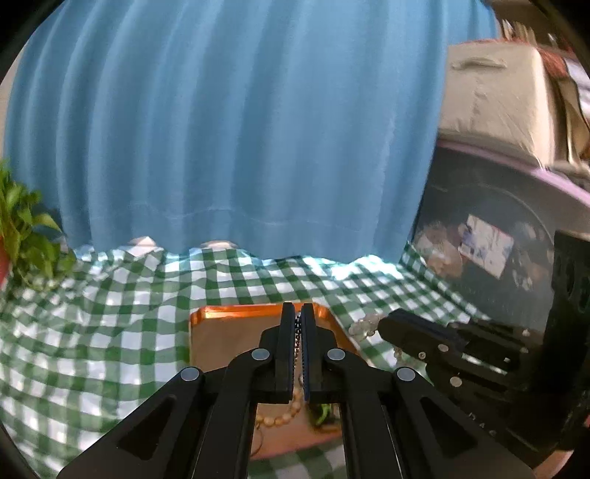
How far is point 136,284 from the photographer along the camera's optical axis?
1.187 feet

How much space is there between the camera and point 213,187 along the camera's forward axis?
1.574 ft

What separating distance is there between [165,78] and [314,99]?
32.5 cm

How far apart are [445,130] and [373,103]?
0.739ft

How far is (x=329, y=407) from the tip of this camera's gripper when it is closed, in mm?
174

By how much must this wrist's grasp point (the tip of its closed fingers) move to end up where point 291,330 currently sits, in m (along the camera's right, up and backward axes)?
(-0.002, -0.001, 0.035)

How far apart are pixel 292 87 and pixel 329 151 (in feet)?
0.526

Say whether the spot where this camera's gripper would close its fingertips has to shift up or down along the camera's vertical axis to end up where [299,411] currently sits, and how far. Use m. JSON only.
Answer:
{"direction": "down", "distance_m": 0.174}

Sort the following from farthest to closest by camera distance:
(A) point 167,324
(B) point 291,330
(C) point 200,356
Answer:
(A) point 167,324 → (C) point 200,356 → (B) point 291,330

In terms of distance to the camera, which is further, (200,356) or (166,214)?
(166,214)

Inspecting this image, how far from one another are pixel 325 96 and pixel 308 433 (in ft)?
1.887

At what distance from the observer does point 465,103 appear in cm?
36.0

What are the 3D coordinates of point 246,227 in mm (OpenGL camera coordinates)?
(-114, 49, -516)

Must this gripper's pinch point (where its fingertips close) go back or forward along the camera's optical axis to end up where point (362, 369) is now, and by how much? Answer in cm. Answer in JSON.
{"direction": "back", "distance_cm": 6.2}

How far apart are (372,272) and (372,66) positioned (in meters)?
0.547

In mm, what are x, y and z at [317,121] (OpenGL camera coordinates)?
(44, 265, -416)

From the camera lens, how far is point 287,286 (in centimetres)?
48.1

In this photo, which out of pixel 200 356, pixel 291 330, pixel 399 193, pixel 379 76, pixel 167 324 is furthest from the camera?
pixel 399 193

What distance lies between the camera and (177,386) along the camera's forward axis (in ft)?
0.188

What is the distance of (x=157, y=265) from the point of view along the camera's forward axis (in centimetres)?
43.6

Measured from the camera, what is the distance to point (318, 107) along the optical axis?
0.401 meters

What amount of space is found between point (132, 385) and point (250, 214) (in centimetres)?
41.0

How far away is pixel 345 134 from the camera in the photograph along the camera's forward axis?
1.456ft

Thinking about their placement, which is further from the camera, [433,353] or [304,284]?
[304,284]

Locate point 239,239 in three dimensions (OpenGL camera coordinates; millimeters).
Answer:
(-137, 23, -543)

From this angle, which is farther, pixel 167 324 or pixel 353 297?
pixel 353 297

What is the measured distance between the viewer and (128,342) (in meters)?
0.245
